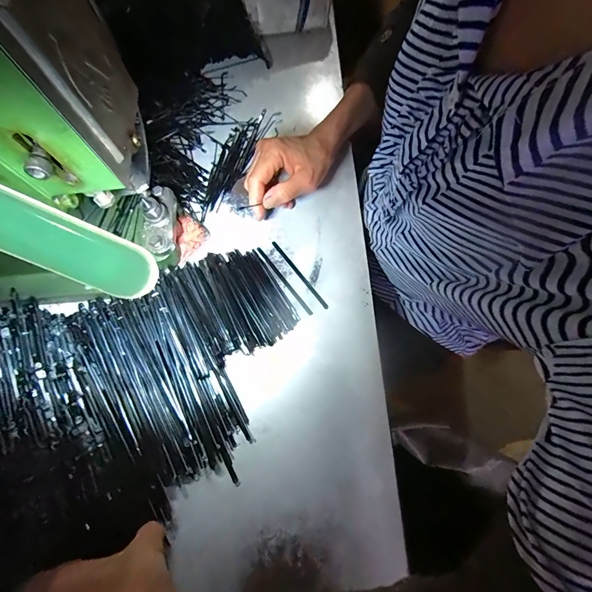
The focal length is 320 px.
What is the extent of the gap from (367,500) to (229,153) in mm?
420

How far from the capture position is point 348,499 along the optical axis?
301 mm

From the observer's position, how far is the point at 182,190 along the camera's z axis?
15.07 inches

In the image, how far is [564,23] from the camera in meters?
0.145

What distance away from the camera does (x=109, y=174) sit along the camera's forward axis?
20.8 cm

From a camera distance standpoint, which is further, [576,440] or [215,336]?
[215,336]

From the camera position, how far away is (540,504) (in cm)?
15.8

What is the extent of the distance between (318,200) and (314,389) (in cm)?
22.2

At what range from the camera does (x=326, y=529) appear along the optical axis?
0.965ft

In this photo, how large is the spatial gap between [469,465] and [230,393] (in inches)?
16.30

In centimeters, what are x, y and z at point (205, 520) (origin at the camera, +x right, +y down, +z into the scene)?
(-8.5, 21.0, 29.8)

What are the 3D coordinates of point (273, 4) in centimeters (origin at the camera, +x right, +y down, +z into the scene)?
(-3.1, -40.6, 44.5)

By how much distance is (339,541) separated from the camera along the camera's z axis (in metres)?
0.289

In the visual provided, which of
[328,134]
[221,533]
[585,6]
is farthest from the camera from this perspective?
[328,134]

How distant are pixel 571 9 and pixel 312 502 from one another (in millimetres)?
375

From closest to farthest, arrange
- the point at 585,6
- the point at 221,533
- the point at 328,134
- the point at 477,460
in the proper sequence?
the point at 585,6, the point at 221,533, the point at 328,134, the point at 477,460

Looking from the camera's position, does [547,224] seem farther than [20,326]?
No

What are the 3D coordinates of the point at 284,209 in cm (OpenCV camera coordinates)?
(-1.4, -10.4, 38.6)

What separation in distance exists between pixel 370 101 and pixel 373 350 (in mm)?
287

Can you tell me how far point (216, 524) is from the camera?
29.8cm

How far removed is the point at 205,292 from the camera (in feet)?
1.119

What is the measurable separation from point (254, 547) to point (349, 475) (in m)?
0.108

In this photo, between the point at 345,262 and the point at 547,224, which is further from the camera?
the point at 345,262
